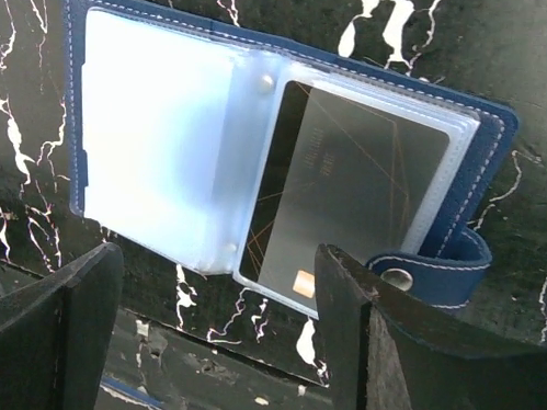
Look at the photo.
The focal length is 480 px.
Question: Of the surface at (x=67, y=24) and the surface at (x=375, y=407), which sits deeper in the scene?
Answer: the surface at (x=67, y=24)

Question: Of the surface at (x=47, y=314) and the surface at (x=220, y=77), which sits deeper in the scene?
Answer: the surface at (x=220, y=77)

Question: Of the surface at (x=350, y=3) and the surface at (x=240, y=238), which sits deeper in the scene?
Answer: the surface at (x=240, y=238)

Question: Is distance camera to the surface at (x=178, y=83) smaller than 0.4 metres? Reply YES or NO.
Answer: YES

